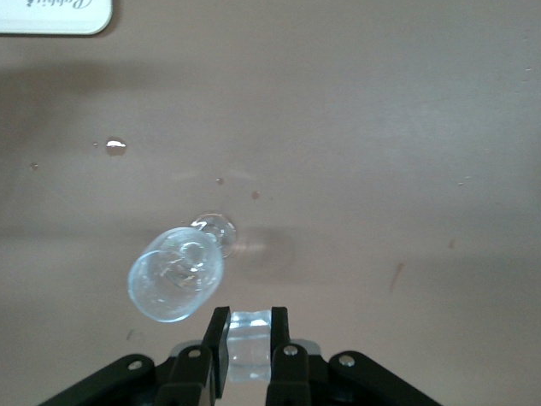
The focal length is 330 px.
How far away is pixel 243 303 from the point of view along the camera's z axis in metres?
0.48

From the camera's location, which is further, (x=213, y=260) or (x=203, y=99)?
(x=203, y=99)

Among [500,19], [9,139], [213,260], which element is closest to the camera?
[213,260]

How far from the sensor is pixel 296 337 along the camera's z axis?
48.2 centimetres

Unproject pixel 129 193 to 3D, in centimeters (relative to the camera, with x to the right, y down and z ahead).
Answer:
(-20.0, -1.3, 46.8)

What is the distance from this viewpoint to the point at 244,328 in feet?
0.49

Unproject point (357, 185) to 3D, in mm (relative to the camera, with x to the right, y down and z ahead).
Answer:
(120, -25, 455)

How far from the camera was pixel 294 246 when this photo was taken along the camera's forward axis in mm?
467

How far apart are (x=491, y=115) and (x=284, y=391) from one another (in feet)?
1.59

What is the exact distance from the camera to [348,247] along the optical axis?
464 millimetres

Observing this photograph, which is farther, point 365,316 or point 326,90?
point 365,316

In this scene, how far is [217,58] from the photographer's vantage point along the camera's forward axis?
44.3cm

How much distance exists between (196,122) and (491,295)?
48.1cm

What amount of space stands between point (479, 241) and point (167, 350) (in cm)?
47.8

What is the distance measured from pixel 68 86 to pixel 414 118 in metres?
0.47

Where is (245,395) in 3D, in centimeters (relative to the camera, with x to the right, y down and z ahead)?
(-3.7, 29.0, 49.5)

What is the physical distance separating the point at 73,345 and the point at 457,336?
0.57 meters

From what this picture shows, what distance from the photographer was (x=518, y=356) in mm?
473

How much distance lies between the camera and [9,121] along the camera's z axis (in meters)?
0.46

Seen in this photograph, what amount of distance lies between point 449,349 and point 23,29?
0.74m

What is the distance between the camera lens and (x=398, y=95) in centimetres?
44.0

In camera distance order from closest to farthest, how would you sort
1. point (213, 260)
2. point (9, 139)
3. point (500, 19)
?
point (213, 260) < point (500, 19) < point (9, 139)

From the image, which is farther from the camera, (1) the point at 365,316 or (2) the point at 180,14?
(1) the point at 365,316
